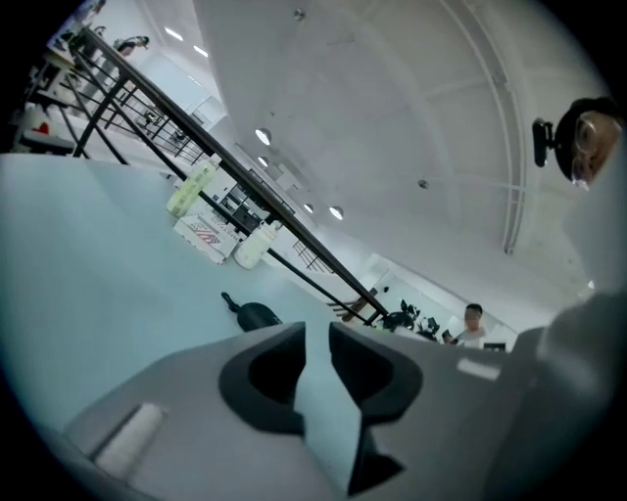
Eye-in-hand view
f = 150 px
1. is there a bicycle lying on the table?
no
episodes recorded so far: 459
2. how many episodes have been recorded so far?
459 episodes
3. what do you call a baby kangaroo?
a joey
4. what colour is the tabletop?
pale blue-green
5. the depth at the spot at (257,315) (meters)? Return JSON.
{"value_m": 0.27}
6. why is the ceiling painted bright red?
The ceiling isn't red, it's white or light grey.
